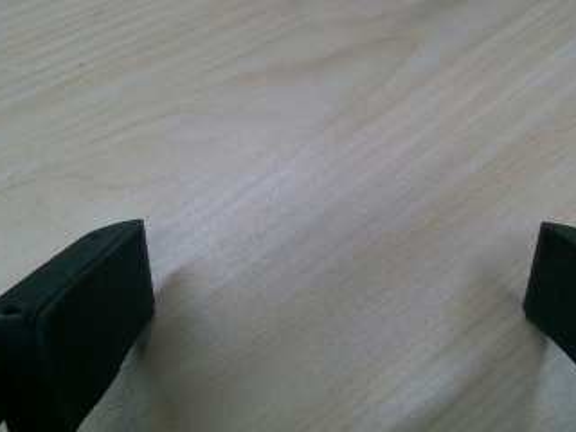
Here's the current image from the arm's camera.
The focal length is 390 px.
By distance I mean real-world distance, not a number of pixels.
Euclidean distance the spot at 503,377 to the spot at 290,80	10.8 cm.
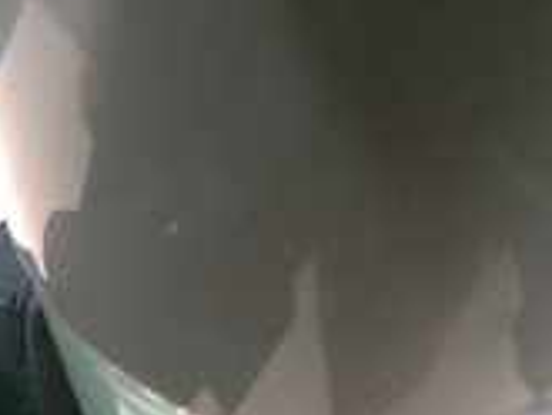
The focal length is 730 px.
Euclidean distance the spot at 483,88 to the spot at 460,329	2.0 cm.
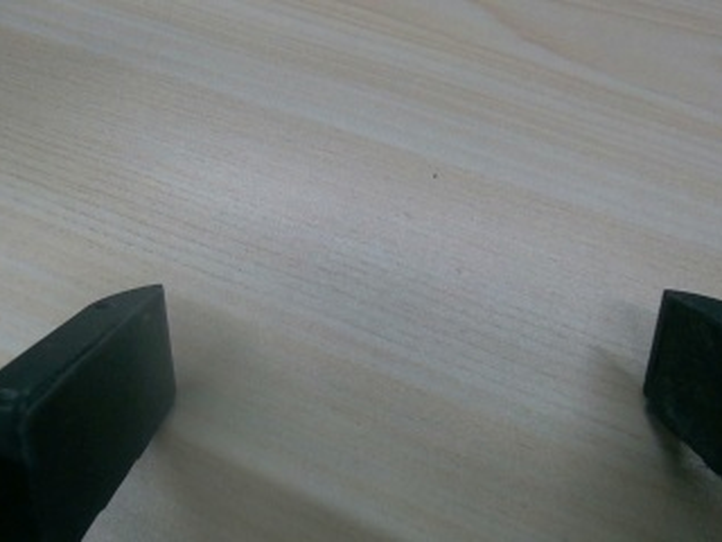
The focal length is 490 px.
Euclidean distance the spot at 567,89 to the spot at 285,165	8.5 cm.
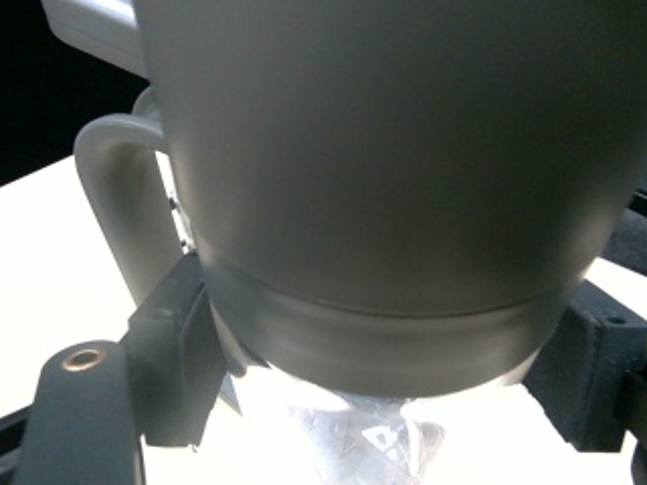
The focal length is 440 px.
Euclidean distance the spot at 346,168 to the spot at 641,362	6.3 cm.
